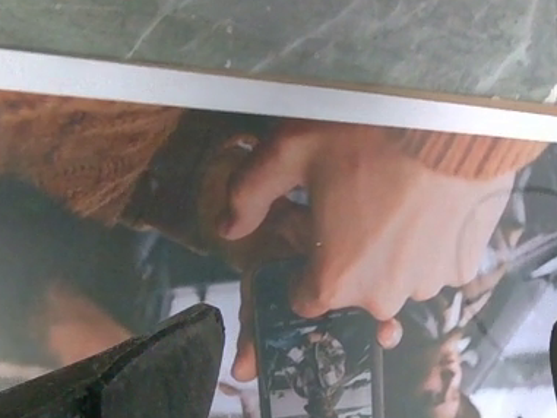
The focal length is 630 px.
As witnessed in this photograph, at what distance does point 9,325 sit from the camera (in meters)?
0.299

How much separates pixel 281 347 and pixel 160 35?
163 mm

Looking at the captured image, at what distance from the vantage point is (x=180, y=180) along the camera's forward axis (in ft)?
1.028

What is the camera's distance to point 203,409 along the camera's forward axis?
141mm

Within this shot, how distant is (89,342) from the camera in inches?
12.15

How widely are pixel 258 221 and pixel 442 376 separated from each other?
14.8 centimetres

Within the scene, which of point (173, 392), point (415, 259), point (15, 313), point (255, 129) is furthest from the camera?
point (415, 259)

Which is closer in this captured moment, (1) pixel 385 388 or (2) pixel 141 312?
(2) pixel 141 312

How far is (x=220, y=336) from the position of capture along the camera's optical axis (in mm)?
162

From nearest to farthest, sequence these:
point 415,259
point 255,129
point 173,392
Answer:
point 173,392
point 255,129
point 415,259

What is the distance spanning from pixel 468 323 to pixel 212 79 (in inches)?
7.94

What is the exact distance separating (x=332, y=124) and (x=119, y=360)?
238 mm

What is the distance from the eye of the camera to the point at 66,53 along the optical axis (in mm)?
298

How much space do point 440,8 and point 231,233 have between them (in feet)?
0.559

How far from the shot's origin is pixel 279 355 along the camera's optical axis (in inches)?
13.22

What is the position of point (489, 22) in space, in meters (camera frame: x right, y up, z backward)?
(0.123, 0.110, -0.359)

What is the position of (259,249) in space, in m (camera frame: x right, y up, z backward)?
(-0.008, -0.021, -0.328)

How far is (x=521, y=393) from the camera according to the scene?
384mm

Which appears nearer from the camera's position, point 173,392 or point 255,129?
point 173,392

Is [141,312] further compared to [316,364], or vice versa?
[316,364]

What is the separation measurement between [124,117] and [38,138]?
1.41 inches

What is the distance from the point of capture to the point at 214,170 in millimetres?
317

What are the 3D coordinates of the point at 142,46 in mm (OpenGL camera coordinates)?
(-59, 73, -306)
